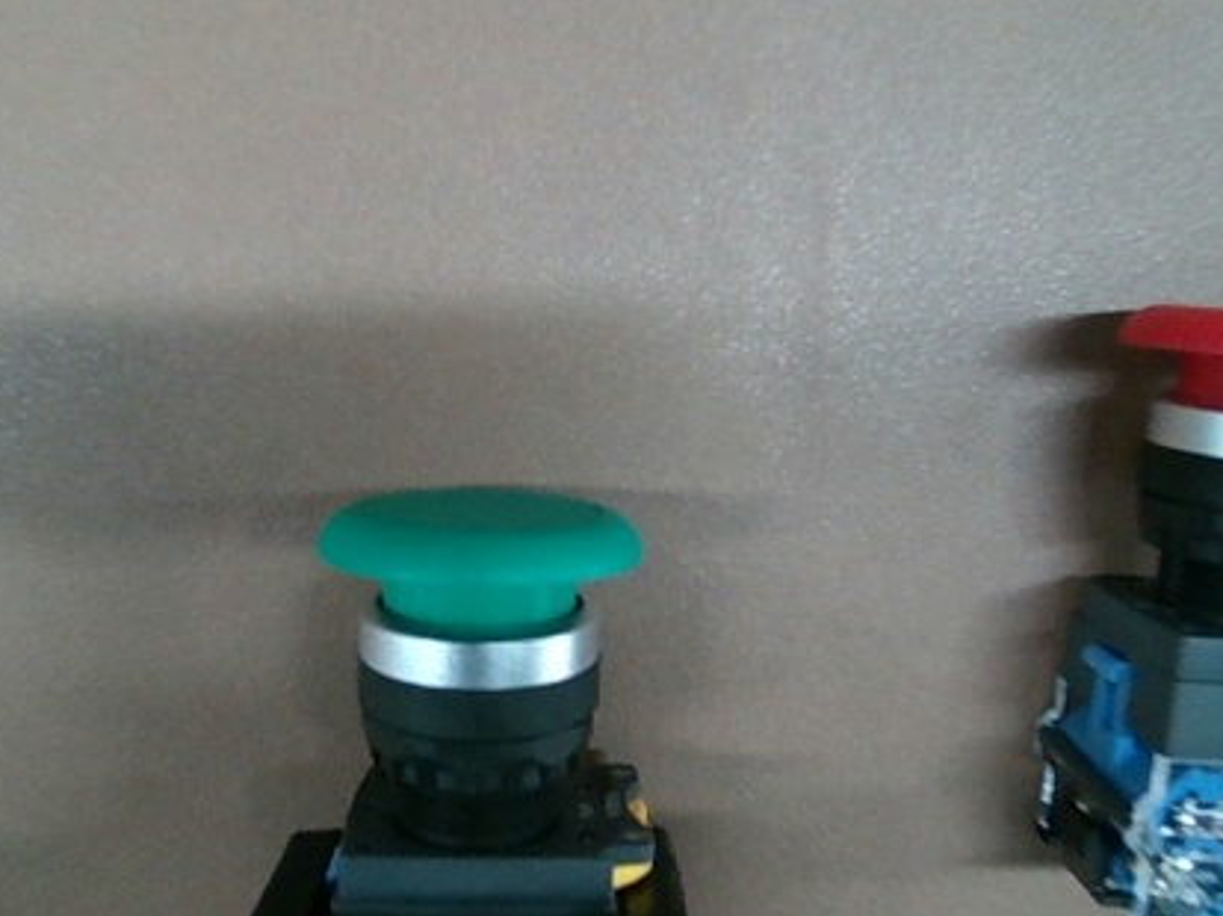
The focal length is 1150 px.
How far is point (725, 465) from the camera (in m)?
0.16
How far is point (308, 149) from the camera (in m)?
0.15
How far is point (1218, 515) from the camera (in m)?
0.13
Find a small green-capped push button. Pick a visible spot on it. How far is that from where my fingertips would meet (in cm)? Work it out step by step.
Where the fingertips would meet: at (478, 890), depth ≈ 16.4 cm
Small green-capped push button: at (477, 565), depth ≈ 12.5 cm
Ahead = object depth - fingertip depth = 12.5 - 16.4 = -3.9 cm
Right of the fingertips ≈ 0.2 cm
Down from the fingertips ≈ -5.0 cm
Straight-line distance = √(ahead² + right² + down²) = √((-3.9)² + 0.2² + (-5.0)²) = 6.3 cm
